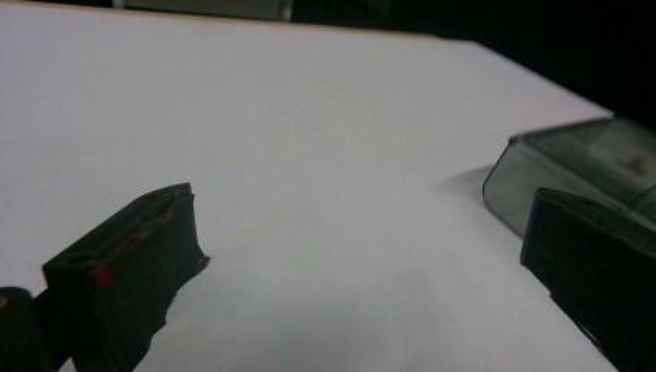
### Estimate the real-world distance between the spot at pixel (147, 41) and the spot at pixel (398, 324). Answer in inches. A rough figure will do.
Best guess: 12 in.

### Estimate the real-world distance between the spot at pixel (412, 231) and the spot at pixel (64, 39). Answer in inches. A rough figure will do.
Best guess: 12 in.

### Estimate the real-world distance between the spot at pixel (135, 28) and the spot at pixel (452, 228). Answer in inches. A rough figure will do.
Best guess: 13 in.

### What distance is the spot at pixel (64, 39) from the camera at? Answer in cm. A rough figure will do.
26 cm, roughly.

